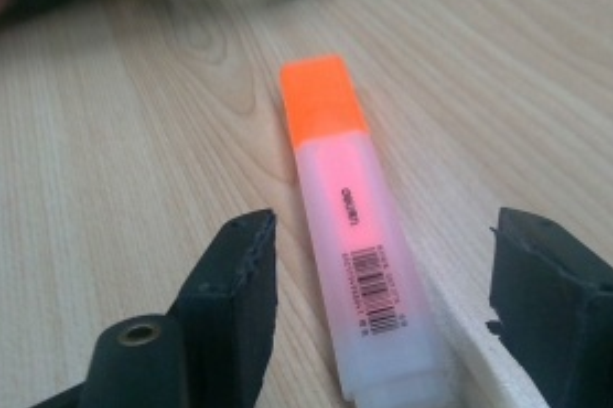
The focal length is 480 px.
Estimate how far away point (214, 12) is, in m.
0.225
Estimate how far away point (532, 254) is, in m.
0.083
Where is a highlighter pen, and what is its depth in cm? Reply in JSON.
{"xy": [382, 331], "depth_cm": 11.1}
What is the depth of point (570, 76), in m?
0.177
